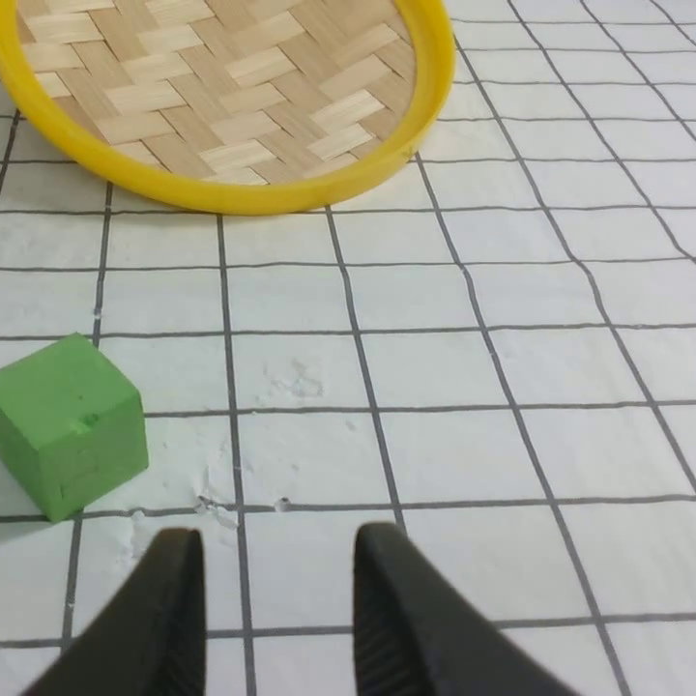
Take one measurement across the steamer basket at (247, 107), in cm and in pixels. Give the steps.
True size ~ 19.4 cm
Edge pixels: (18, 107), (441, 107)
Size in the image = 441 - 18 = 423 px
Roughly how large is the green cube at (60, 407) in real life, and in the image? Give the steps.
True size ~ 4.7 cm
Edge pixels: (33, 354), (104, 494)
Size in the image = sqrt((104 - 33)**2 + (494 - 354)**2) = 157 px
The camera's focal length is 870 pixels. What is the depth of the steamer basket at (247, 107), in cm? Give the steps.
Distance = focal length * true size / size in the image = 870 * 19.4 / 423 = 39.9 cm
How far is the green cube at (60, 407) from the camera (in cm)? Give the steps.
Distance = focal length * true size / size in the image = 870 * 4.7 / 157 = 26.0 cm
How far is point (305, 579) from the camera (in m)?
0.25
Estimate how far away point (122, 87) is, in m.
0.41
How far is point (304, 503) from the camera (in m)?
0.27
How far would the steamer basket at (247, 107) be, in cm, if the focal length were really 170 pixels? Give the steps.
Distance = focal length * true size / size in the image = 170 * 19.4 / 423 = 7.8 cm
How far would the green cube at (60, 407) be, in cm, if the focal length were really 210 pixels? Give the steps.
Distance = focal length * true size / size in the image = 210 * 4.7 / 157 = 6.3 cm
